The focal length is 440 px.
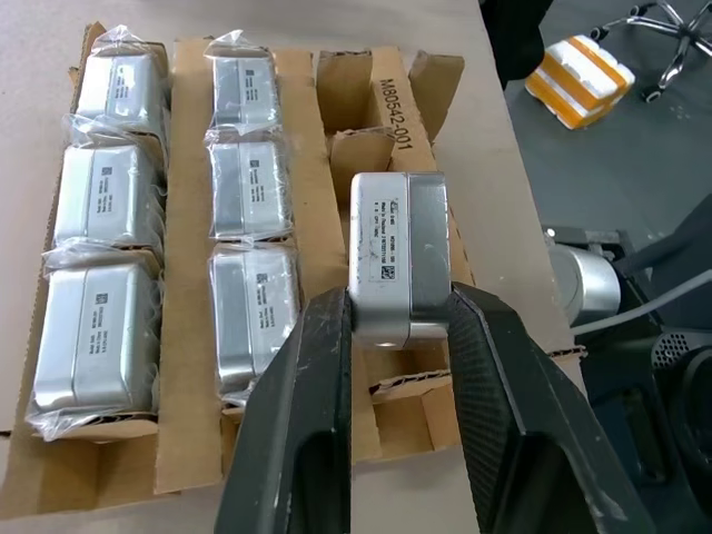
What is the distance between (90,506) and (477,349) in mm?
123

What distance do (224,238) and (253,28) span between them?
164 millimetres

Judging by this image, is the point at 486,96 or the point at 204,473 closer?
the point at 204,473

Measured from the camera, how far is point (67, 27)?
21.5cm

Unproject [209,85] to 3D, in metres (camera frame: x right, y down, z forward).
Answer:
(-0.057, -0.073, 0.172)

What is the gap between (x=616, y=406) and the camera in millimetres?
284

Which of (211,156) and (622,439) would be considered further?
(622,439)

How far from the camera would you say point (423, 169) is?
16.4 centimetres

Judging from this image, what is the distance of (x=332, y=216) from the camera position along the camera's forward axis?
15.2 cm

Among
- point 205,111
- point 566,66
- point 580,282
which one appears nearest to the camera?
point 205,111

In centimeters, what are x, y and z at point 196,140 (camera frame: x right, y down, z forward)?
(-5.8, -4.8, 16.1)

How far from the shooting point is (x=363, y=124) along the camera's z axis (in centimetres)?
19.7

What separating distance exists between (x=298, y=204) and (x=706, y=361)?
0.849ft

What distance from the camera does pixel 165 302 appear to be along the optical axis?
0.436 feet

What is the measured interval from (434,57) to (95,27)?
13.8 cm

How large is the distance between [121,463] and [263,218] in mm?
87

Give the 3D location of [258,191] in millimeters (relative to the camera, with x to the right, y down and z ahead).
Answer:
(-30, -25, 139)

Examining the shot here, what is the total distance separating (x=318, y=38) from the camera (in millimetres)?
244

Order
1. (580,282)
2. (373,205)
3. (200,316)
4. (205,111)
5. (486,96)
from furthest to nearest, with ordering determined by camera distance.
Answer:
1. (580,282)
2. (486,96)
3. (205,111)
4. (200,316)
5. (373,205)

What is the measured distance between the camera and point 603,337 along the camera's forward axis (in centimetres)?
31.3

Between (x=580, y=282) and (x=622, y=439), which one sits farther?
(x=580, y=282)

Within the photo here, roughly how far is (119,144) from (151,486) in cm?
10.9

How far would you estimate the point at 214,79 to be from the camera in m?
0.159
